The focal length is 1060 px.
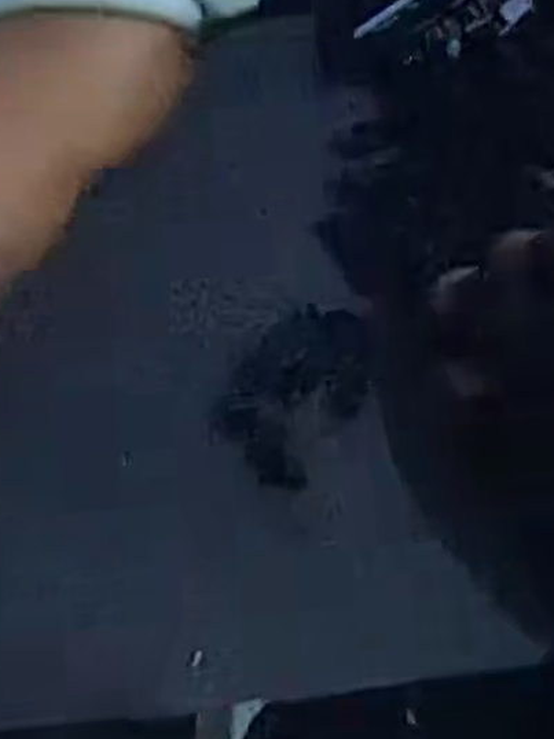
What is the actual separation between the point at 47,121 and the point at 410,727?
20.6 centimetres

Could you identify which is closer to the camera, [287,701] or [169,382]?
[287,701]

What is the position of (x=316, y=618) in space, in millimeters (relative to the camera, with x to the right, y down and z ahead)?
(12, 75, 322)

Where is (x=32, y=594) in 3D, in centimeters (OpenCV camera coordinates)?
(-7.0, 6.4, 31.1)

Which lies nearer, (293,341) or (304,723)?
(304,723)

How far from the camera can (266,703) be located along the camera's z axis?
31.4 cm

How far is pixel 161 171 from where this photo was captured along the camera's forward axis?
384mm

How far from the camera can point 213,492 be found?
1.111 feet

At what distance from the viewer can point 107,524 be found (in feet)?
1.074

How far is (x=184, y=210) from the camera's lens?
0.378m

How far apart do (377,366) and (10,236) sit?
0.400ft

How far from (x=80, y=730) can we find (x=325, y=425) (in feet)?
0.376

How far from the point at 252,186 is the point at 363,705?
7.13 inches

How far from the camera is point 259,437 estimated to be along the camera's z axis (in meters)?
0.345

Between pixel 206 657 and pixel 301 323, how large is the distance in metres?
0.111

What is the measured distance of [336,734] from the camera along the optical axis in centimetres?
31.1

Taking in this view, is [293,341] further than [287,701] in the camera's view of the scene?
Yes

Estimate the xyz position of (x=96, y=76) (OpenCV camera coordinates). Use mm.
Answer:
(-56, -91, 328)

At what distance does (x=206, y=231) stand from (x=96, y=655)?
147 mm

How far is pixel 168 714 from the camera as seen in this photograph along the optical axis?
0.311m

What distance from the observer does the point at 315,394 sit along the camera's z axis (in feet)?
1.138
